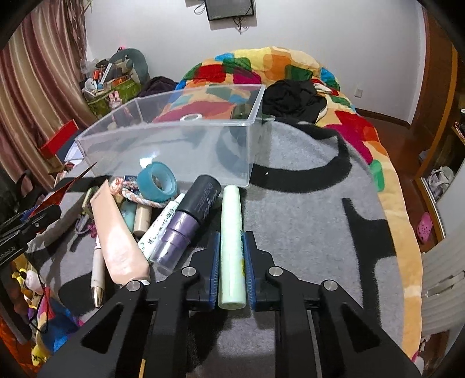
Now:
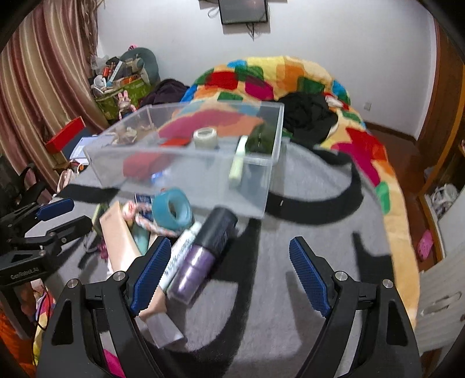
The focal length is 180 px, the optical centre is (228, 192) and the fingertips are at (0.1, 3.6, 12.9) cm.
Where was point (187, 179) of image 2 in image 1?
[174, 158]
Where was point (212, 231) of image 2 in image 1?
[194, 197]
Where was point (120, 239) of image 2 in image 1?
[107, 214]
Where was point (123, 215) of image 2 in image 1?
[110, 190]
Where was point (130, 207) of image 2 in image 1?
[117, 181]
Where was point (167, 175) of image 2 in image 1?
[155, 157]
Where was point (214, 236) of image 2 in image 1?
[196, 202]
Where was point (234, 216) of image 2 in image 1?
[218, 184]
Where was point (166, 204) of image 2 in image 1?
[150, 176]
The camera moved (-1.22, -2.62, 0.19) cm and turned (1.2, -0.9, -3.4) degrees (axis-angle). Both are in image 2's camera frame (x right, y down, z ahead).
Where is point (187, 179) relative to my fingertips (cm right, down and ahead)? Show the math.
Match in image 1: (174, 158)
Lens distortion: too large to triangulate
Estimated depth: about 17.1 cm
Right of the camera = (x - centre x) * depth / focal length = (187 - 228) * 17.1 / 180 = -3.9 cm
Down from the camera = (y - centre y) * depth / focal length = (179 - 192) * 17.1 / 180 = -1.2 cm
Offset = (right, down, depth) - fingertips = (-3.9, -1.2, 17.1) - (0.1, 3.6, 12.9) = (-4.0, -4.8, 4.2) cm
Would closing now pinch that exact spot? no
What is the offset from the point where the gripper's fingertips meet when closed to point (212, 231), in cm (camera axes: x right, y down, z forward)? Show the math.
Match in image 1: (194, 197)
Lens distortion: small
With the camera's turn undone = (194, 197) rotated by (-1.2, 0.9, 3.4) degrees = (197, 199)
Shift in y = 199 - 231 = -32 px
Pixels from centre = 199 - 192 = 7 px
Depth = (focal length * move down - pixels from centre * move ahead) / shift = (180 * (-2.62) - 7 * 0.19) / (-32) = (-471.6 - 1.33) / (-32) = -472.93 / (-32) = 14.8 cm
Right of the camera = (x - centre x) * depth / focal length = (212 - 228) * 14.8 / 180 = -1.3 cm
Down from the camera = (y - centre y) * depth / focal length = (231 - 192) * 14.8 / 180 = 3.2 cm
Offset = (right, down, depth) - fingertips = (-1.3, 3.2, 14.8) - (0.1, 3.6, 12.9) = (-1.4, -0.4, 1.9) cm
Would closing now pinch that exact spot? no
